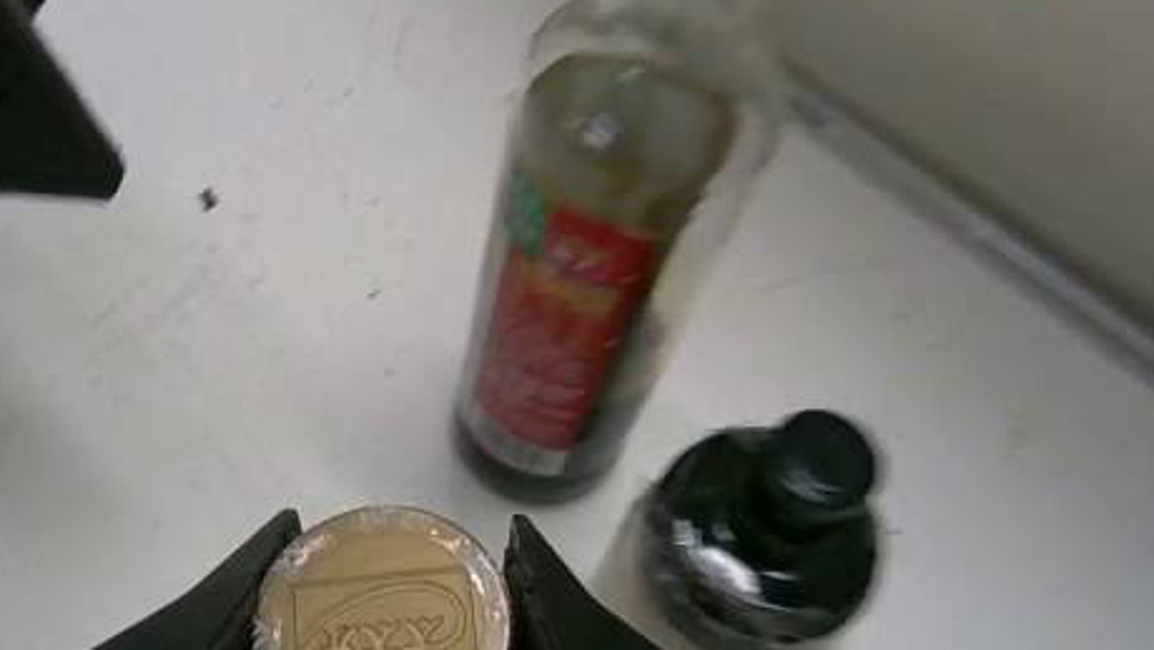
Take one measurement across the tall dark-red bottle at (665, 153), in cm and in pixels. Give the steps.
True size: about 5.8 cm
Opposite edges: (516, 118), (755, 174)
Apparent size = sqrt((755 - 516)^2 + (174 - 118)^2) = 245 px
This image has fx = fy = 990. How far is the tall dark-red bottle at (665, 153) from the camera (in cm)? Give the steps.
Distance = focal length * true size / apparent size = 990 * 5.8 / 245 = 23.4 cm
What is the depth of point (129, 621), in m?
0.326
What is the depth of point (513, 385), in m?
0.301
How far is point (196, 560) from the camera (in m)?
0.339
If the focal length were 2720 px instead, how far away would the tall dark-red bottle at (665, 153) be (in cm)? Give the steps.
Distance = focal length * true size / apparent size = 2720 * 5.8 / 245 = 64.4 cm
